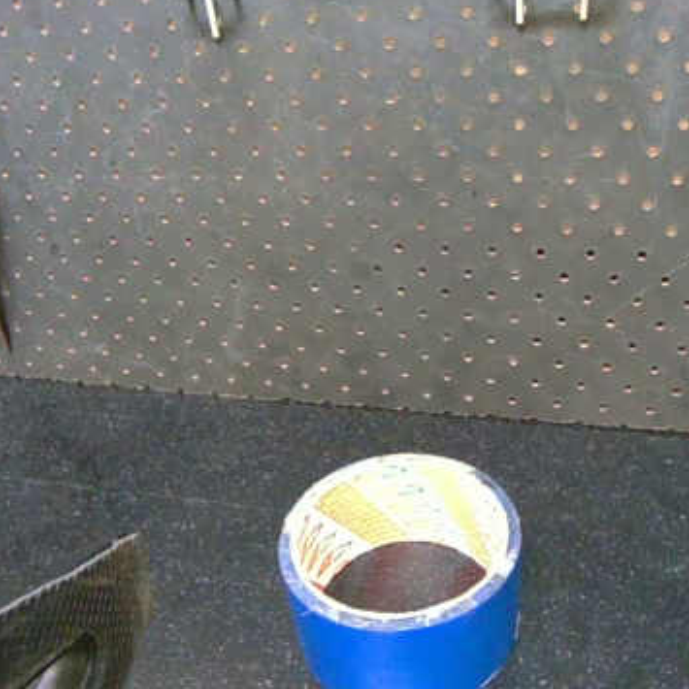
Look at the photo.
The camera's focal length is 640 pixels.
gap fingertips the blue tape roll at (433, 649) = 141mm
